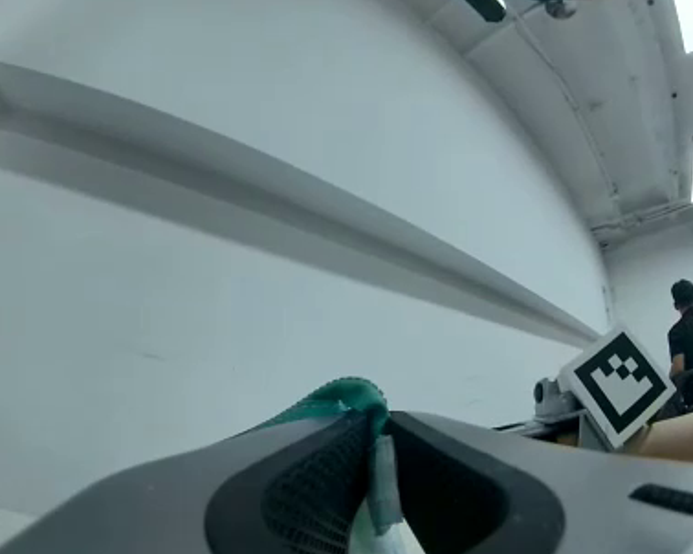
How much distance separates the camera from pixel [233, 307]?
612 mm
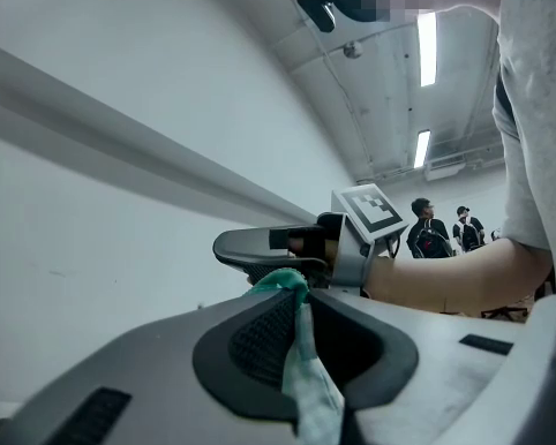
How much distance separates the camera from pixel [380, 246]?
155 mm
